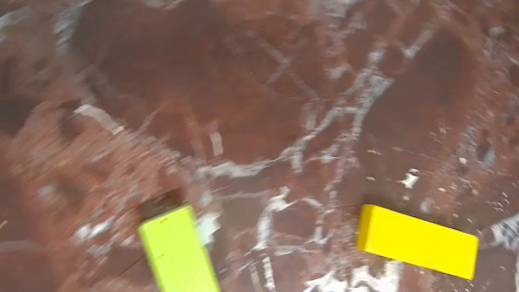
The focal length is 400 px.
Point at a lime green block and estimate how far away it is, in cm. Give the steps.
Position in the image: (175, 252)
Edge pixels: (155, 277), (207, 258)
Apparent size = √((207 − 155)² + (277 − 258)²) = 55 px
Real size ≈ 3.1 cm
Distance = focal length × real size ÷ apparent size = 400 × 3.1 ÷ 55 = 22.5 cm
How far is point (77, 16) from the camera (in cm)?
24.4
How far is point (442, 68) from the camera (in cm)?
31.9
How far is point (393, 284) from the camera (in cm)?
28.9
